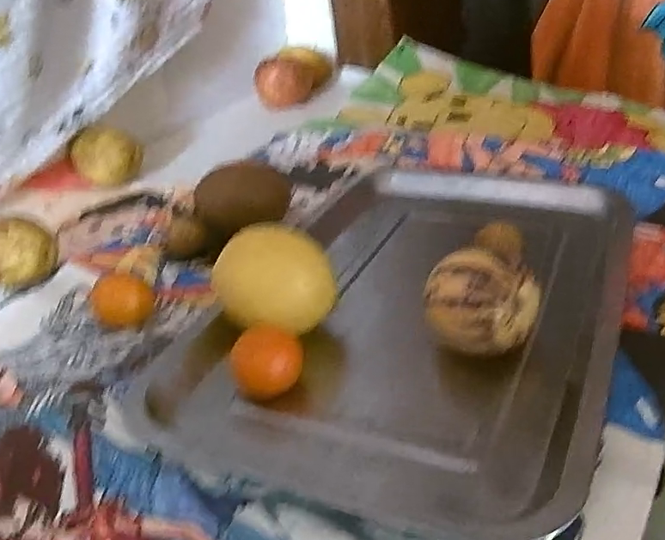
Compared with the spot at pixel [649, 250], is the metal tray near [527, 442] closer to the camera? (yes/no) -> yes
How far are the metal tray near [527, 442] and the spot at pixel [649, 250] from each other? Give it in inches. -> Approximately 7.4 in.
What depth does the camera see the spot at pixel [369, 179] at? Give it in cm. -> Depth: 47.6 cm.
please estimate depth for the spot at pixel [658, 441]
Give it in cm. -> The camera is 24.3 cm from the spot at pixel [658, 441].
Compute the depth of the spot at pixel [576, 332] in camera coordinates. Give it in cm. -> 30.6 cm from the camera.
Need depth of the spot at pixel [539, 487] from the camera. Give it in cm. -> Roughly 22.3 cm from the viewpoint.
